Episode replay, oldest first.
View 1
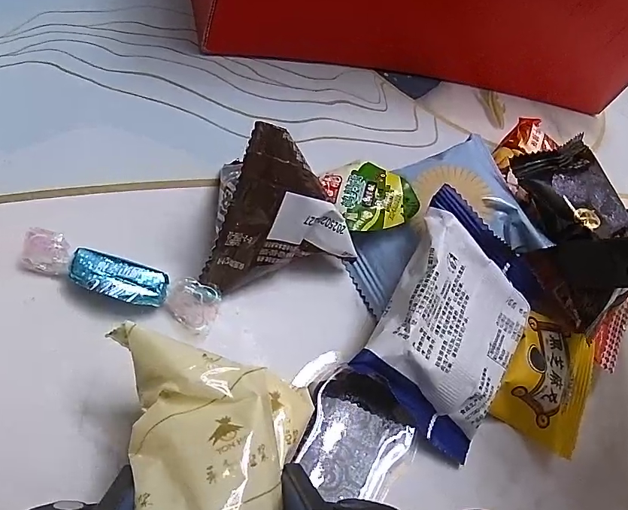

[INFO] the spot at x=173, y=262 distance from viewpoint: 20.0 cm
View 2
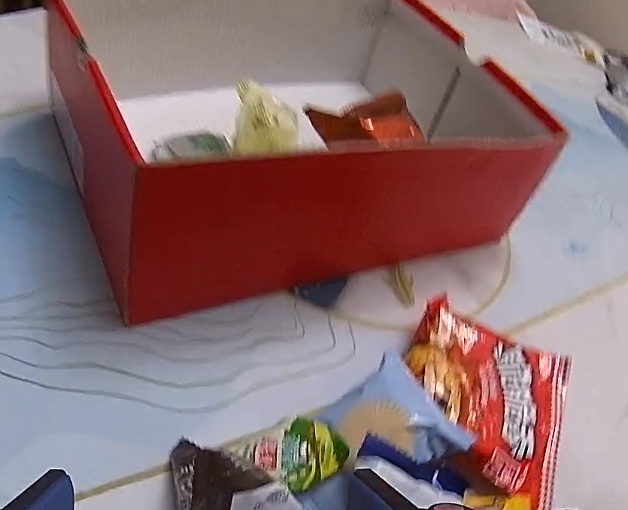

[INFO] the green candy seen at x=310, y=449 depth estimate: 23.5 cm
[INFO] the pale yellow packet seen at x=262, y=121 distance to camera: 29.9 cm
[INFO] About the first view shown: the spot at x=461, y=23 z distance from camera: 26.7 cm
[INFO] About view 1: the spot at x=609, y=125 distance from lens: 37.1 cm
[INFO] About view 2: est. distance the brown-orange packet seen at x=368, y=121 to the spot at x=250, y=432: 20.0 cm
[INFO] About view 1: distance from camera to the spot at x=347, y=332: 21.1 cm
